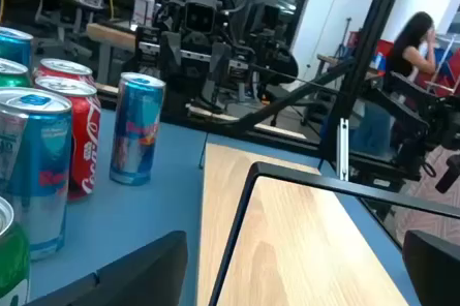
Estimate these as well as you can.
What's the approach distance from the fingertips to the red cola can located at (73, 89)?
25.8cm
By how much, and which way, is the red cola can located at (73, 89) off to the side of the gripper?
left: 20.7cm
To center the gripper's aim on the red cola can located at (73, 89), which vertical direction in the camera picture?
up
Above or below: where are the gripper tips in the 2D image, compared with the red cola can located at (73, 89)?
below
